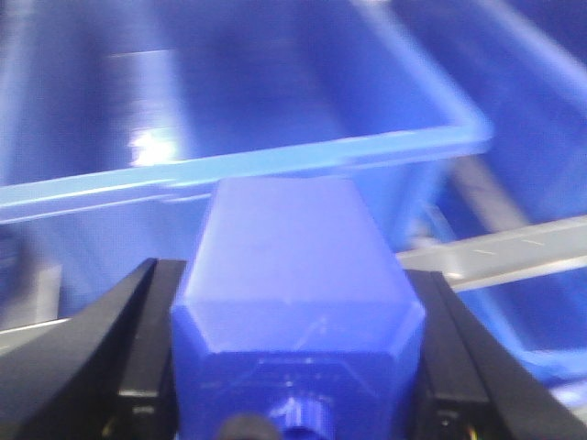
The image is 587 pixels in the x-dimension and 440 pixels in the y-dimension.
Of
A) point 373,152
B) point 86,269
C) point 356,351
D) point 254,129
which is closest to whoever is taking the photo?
point 356,351

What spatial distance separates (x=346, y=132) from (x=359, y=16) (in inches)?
5.47

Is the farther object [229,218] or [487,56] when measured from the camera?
[487,56]

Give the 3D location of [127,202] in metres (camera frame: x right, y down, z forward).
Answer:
(-0.104, 0.002, 0.303)

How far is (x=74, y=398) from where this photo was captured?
6.6cm

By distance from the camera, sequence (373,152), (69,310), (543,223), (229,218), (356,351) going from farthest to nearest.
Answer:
(543,223)
(69,310)
(373,152)
(229,218)
(356,351)

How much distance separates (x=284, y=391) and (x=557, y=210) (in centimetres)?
47.0

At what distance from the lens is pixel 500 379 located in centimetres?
7.5

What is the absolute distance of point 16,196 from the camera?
0.277 m

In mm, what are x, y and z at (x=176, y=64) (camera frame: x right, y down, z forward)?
(-156, -197, 663)

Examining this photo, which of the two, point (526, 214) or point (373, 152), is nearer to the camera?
point (373, 152)

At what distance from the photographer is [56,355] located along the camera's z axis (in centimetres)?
7.2

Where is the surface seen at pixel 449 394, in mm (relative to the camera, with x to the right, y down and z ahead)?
(26, 31, 72)

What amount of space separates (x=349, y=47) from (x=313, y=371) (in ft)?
1.645

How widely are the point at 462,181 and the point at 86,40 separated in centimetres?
50.5

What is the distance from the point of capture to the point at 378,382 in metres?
0.073

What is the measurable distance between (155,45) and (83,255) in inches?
16.50

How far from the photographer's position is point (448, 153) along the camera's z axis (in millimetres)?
346

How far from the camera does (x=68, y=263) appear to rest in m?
0.353

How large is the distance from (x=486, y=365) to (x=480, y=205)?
44.5cm

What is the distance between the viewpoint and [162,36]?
2.166ft

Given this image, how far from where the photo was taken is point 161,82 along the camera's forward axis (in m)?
0.631
